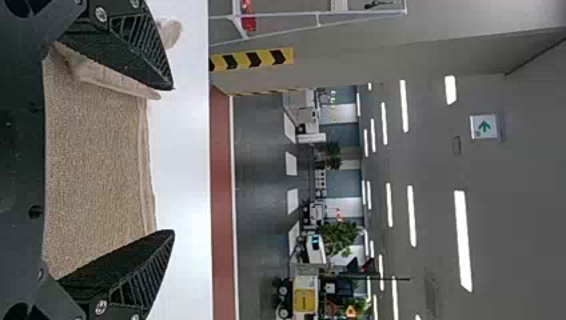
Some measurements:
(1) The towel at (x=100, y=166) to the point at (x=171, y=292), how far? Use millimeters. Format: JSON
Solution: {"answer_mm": 234}
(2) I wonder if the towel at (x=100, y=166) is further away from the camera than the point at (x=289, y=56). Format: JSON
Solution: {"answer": false}
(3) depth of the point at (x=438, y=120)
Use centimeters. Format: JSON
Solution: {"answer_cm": 440.4}
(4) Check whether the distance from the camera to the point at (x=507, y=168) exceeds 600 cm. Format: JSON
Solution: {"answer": false}
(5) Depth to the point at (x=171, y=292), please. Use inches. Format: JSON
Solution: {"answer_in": 16.8}
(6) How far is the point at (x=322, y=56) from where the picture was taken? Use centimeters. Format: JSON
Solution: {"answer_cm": 216.7}
